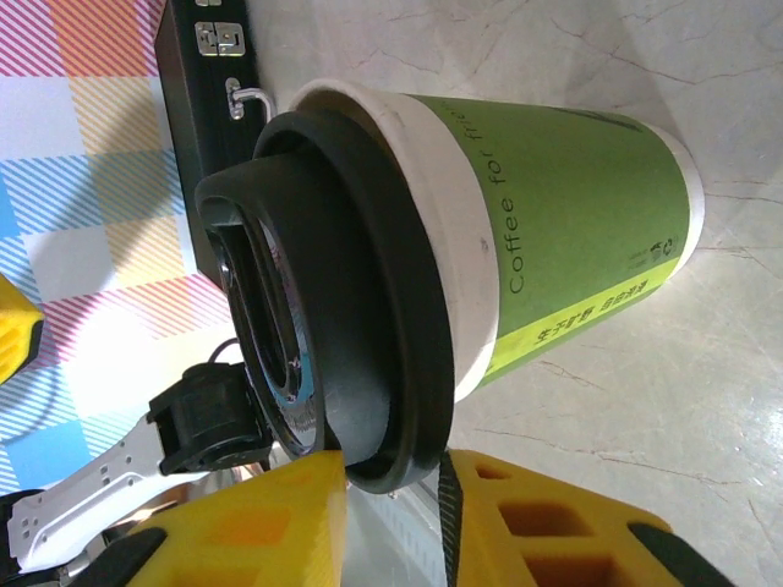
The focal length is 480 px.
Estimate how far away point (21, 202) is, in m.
0.56
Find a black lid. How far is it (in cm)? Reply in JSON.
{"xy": [333, 287], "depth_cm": 8.2}
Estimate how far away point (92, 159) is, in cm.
58.5
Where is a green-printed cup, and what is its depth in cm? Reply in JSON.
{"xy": [560, 213], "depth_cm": 10.1}
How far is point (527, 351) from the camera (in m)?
0.11
